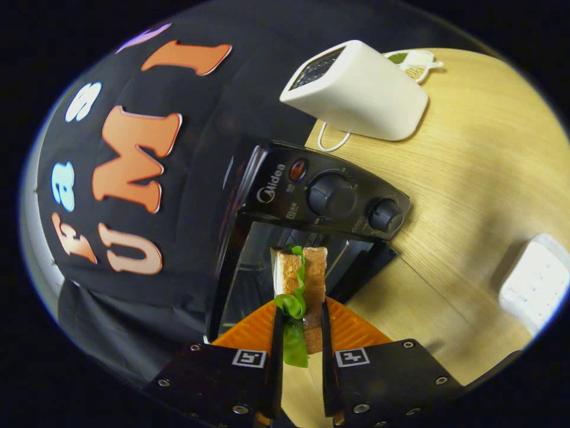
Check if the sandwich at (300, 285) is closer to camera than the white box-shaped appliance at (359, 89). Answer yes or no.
Yes

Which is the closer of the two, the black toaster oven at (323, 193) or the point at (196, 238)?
black toaster oven at (323, 193)

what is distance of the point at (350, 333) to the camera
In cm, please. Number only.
8.2

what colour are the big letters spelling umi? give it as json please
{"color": "orange"}

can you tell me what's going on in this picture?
a gripper is holding something that looks like a sandwich with green leaves in front of a small oven on a wooden table, with big letters on a dark cloth nearby.

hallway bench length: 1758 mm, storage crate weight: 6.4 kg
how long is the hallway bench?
the hallway bench is 1758 mm long.

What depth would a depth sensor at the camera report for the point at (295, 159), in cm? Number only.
11.2

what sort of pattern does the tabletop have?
light wood grain

